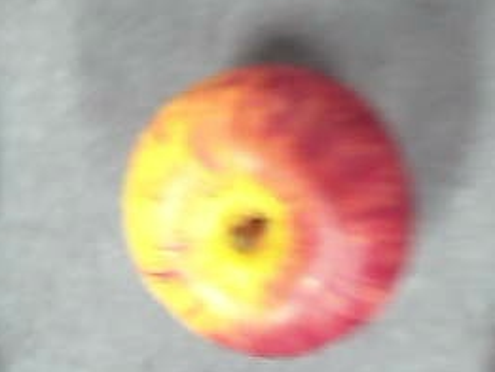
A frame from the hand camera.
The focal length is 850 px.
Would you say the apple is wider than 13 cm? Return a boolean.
false
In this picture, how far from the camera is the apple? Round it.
Estimated at 21 cm.
